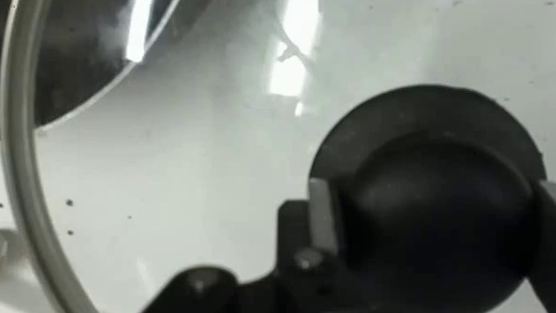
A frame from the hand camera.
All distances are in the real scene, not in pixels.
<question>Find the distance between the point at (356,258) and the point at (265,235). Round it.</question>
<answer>24 cm</answer>
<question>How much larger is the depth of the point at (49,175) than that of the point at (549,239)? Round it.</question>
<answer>26 cm</answer>
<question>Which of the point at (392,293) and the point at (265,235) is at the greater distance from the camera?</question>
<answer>the point at (265,235)</answer>
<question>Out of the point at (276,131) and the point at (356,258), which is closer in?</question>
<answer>the point at (356,258)</answer>
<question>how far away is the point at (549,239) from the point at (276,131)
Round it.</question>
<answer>23 cm</answer>
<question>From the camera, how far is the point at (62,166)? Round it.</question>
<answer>41 cm</answer>
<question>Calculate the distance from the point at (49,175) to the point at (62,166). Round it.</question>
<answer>1 cm</answer>
